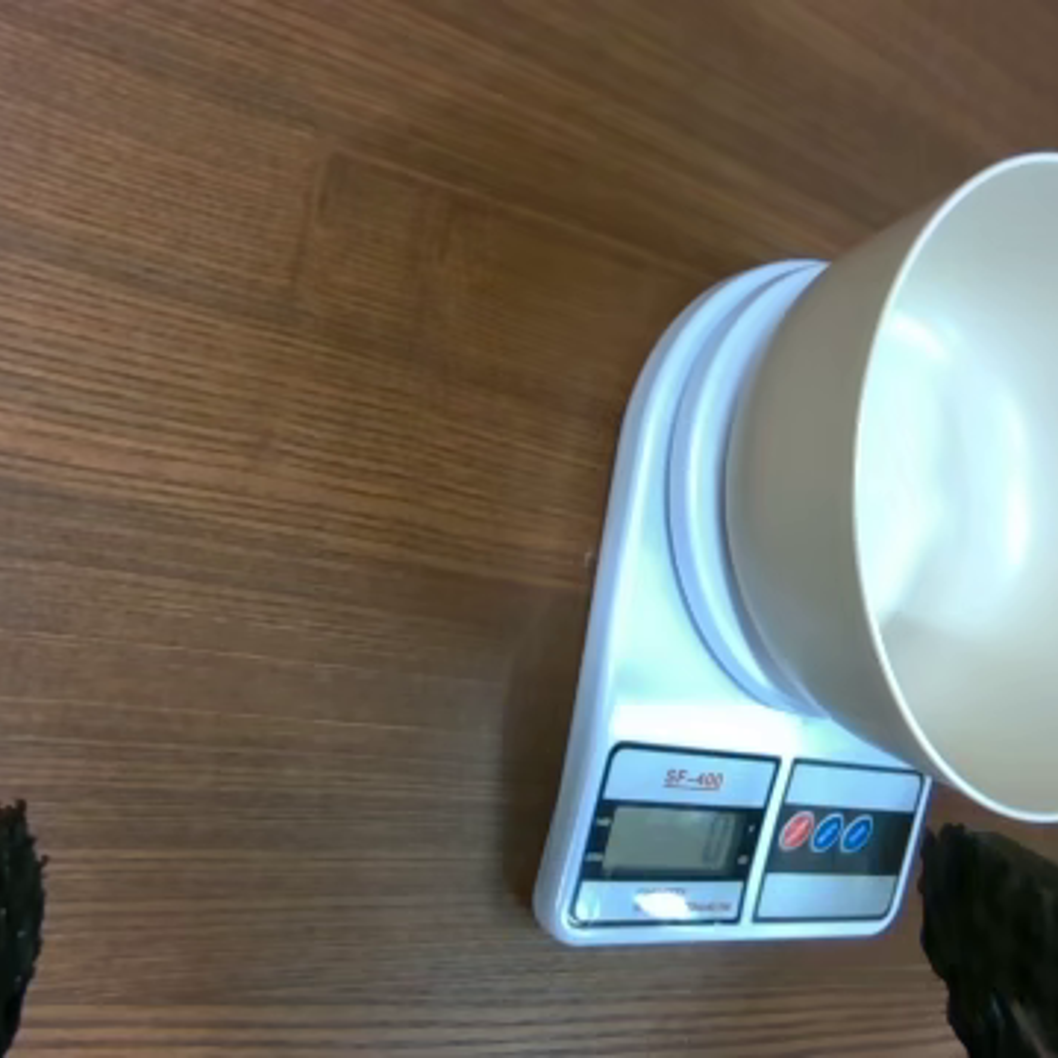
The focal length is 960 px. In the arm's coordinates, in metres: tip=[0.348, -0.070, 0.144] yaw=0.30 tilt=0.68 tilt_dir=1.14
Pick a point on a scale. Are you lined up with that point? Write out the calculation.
Scale: at (733, 833)
Where the gripper would land if it went straight down: (194, 681)
Gap right in the image ≈ 0.160 m
Gap up in the image ≈ -0.054 m
Image right, in the arm's axes = (cos(yaw), sin(yaw)) = (cos(0.30), sin(0.30)) = (0.955, 0.296)
Image up, in the arm's axes = (-sin(yaw), cos(yaw)) = (-0.296, 0.955)
Move = gap right × image right + gap up × image up = 0.160 × (0.955, 0.296) + (-0.054) × (-0.296, 0.955) = (0.169, -0.004) m
New position = tip + move = (0.348, -0.070) + (0.169, -0.004) = (0.517, -0.074) m
Distance to move = √(0.169² + (-0.004)²) = 0.169 m
Lined up (within 0.02 m)? 0.169 ≥ 0.02, so no
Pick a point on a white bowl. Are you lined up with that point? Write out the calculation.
White bowl: at (983, 471)
Where the gripper would land if it went straight down: (194, 681)
Gap right in the image ≈ 0.244 m
Gap up in the image ≈ 0.063 m
Image right, in the arm's axes = (cos(yaw), sin(yaw)) = (cos(0.30), sin(0.30)) = (0.955, 0.296)
Image up, in the arm's axes = (-sin(yaw), cos(yaw)) = (-0.296, 0.955)
Move = gap right × image right + gap up × image up = 0.244 × (0.955, 0.296) + 0.063 × (-0.296, 0.955) = (0.214, 0.132) m
New position = tip + move = (0.348, -0.070) + (0.214, 0.132) = (0.562, 0.062) m
Distance to move = √(0.214² + 0.132²) = 0.251 m
Lined up (within 0.02 m)? 0.251 ≥ 0.02, so no
